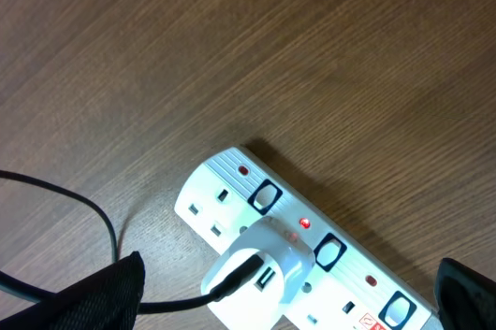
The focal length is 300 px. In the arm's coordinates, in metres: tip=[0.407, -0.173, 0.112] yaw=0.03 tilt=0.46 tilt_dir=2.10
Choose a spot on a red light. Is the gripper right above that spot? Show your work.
Red light: at (304, 222)
Where the gripper would land: (331, 206)
Error right in the picture ~ -0.015 m
Error up in the picture ~ -0.008 m
Picture right, in the arm's axes = (cos(yaw), sin(yaw)) = (cos(0.03), sin(0.03)) = (1.000, 0.030)
Picture up, in the arm's axes = (-sin(yaw), cos(yaw)) = (-0.030, 1.000)
Move = error right * picture right + error up * picture up = -0.015 * (1.000, 0.030) + (-0.008) * (-0.030, 1.000) = (-0.015, -0.008) m
New position = tip + move = (0.407, -0.173) + (-0.015, -0.008) = (0.392, -0.181) m
Distance to move = sqrt((-0.015)**2 + (-0.008)**2) = 0.017 m
Lined up (within 0.02 m)? 0.017 < 0.02, so yes
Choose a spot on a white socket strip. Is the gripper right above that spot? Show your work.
White socket strip: at (360, 298)
Where the gripper would land: (331, 206)
Error right in the picture ~ 0.021 m
Error up in the picture ~ -0.052 m
Picture right, in the arm's axes = (cos(yaw), sin(yaw)) = (cos(0.03), sin(0.03)) = (1.000, 0.030)
Picture up, in the arm's axes = (-sin(yaw), cos(yaw)) = (-0.030, 1.000)
Move = error right * picture right + error up * picture up = 0.021 * (1.000, 0.030) + (-0.052) * (-0.030, 1.000) = (0.023, -0.051) m
New position = tip + move = (0.407, -0.173) + (0.023, -0.051) = (0.430, -0.224) m
Distance to move = sqrt(0.023**2 + (-0.051)**2) = 0.056 m
Lined up (within 0.02 m)? 0.056 >= 0.02, so no
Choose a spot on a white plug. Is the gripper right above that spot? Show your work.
White plug: at (252, 309)
Where the gripper would land: (331, 206)
Error right in the picture ~ -0.036 m
Error up in the picture ~ -0.049 m
Picture right, in the arm's axes = (cos(yaw), sin(yaw)) = (cos(0.03), sin(0.03)) = (1.000, 0.030)
Picture up, in the arm's axes = (-sin(yaw), cos(yaw)) = (-0.030, 1.000)
Move = error right * picture right + error up * picture up = -0.036 * (1.000, 0.030) + (-0.049) * (-0.030, 1.000) = (-0.035, -0.050) m
New position = tip + move = (0.407, -0.173) + (-0.035, -0.050) = (0.372, -0.223) m
Distance to move = sqrt((-0.035)**2 + (-0.050)**2) = 0.061 m
Lined up (within 0.02 m)? 0.061 >= 0.02, so no
